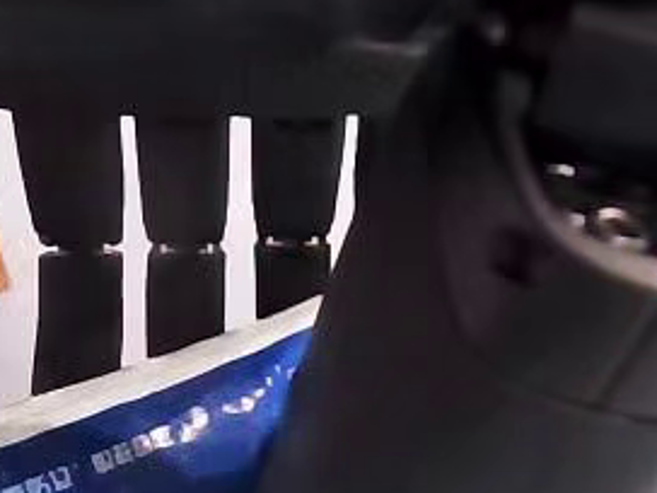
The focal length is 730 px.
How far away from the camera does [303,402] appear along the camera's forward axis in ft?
0.259

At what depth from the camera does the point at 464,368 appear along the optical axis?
0.060 meters

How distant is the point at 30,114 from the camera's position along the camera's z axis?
11.9 centimetres

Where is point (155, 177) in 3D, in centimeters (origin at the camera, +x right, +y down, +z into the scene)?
(-3.1, -1.2, 12.9)

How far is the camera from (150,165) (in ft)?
0.422

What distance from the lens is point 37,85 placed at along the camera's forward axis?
7.0cm

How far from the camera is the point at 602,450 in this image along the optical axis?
61 millimetres

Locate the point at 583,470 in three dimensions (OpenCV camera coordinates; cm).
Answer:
(2.2, 1.9, 6.3)

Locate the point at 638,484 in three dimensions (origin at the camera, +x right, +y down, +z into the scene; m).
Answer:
(0.027, 0.021, 0.065)

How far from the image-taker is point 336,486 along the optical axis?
0.245 ft

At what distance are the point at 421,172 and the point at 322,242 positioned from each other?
81 millimetres

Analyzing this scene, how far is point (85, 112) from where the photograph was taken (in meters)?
0.122

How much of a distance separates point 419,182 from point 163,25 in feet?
0.077

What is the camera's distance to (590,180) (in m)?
0.057

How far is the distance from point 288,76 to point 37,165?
2.87 inches

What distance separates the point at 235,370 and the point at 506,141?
6.8 cm

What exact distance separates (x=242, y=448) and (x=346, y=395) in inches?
1.57
